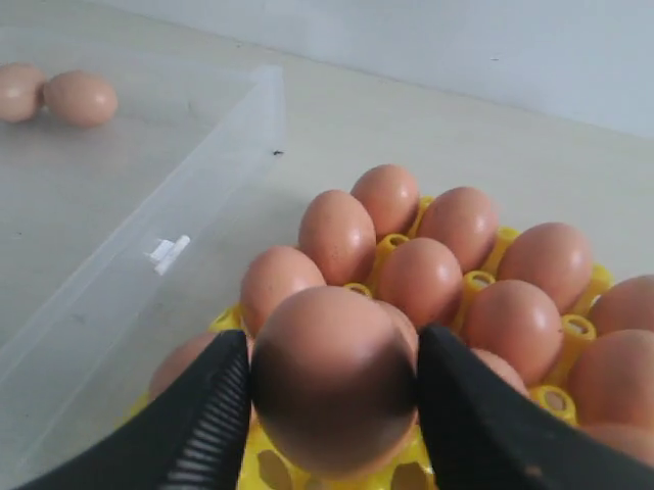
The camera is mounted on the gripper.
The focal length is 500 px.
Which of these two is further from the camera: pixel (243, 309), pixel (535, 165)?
pixel (535, 165)

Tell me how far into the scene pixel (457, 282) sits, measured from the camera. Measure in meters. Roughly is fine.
0.24

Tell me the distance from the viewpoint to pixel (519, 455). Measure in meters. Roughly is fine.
0.07

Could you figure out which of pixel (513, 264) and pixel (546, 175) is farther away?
pixel (546, 175)

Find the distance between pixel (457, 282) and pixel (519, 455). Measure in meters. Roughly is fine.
0.18

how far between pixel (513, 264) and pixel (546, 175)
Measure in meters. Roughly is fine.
0.19

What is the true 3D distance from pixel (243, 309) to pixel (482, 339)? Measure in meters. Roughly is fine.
0.11

